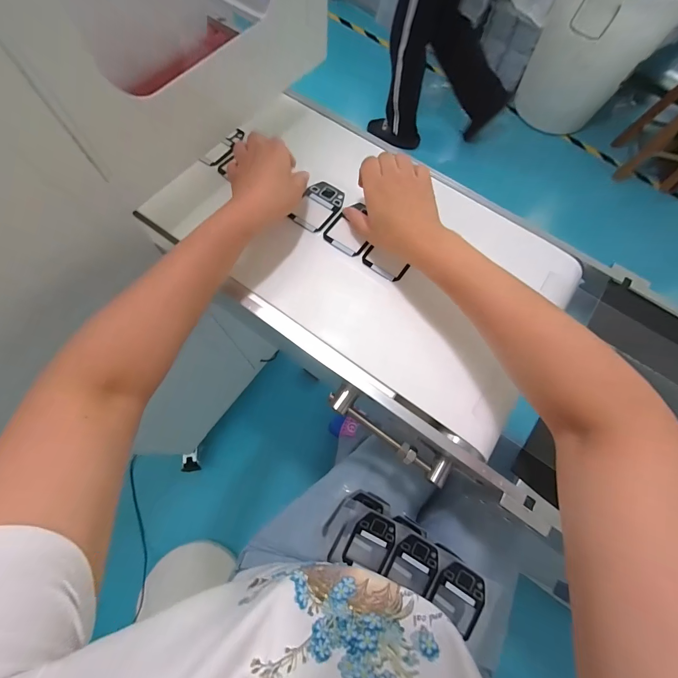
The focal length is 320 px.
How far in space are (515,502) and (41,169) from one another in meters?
0.55

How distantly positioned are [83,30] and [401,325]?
429 mm

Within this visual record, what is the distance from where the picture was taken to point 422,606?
0.771ft

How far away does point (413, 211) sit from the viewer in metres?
0.33

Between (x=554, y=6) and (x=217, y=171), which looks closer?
(x=217, y=171)

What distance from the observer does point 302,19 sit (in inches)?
15.18

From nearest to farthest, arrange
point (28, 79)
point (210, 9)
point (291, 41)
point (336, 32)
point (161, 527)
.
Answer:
point (28, 79)
point (291, 41)
point (210, 9)
point (161, 527)
point (336, 32)

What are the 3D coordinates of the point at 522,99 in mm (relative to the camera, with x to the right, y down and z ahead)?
(941, -1225, 1653)

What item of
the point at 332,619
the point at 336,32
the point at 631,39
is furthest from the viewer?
the point at 336,32

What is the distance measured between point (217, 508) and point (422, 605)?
1.02 m

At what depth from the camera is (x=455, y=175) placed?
1.71 m

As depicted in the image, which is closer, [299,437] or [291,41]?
[291,41]

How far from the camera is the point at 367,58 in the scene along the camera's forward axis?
1944 millimetres

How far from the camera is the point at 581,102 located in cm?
147.8

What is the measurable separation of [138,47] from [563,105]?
1887mm

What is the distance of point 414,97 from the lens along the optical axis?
134.2 centimetres

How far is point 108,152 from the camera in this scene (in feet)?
1.20

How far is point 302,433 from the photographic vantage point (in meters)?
1.13

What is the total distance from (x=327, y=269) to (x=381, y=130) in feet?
4.72

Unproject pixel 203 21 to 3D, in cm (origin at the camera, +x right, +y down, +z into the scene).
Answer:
(-18.3, -42.7, 43.3)

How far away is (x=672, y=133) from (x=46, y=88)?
2.19 m

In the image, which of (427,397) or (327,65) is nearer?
(427,397)

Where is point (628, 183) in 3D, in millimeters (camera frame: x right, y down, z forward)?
(1558, -836, 1735)
